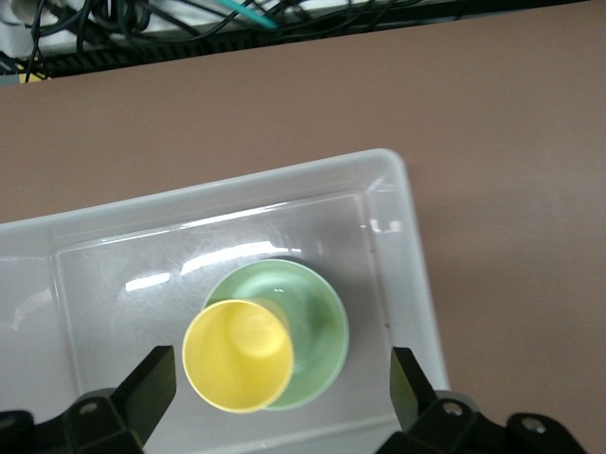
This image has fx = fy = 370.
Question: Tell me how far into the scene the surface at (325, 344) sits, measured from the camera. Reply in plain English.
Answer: The depth is 0.316 metres.

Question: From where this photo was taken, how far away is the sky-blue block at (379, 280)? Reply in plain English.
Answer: This image doesn't seem to have a sky-blue block in it.

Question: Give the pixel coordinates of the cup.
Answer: (236, 355)

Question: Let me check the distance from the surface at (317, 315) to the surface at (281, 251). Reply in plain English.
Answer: Roughly 0.067 metres.

